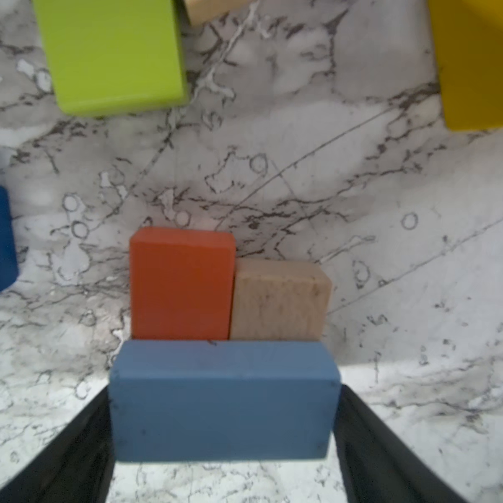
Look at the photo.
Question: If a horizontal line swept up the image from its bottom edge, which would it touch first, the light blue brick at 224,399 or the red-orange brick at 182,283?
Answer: The light blue brick

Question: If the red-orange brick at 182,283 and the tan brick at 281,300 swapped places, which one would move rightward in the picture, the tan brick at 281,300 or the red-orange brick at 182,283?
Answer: The red-orange brick

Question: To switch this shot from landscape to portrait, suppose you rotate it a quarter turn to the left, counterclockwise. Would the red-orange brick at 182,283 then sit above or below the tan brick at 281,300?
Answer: Below

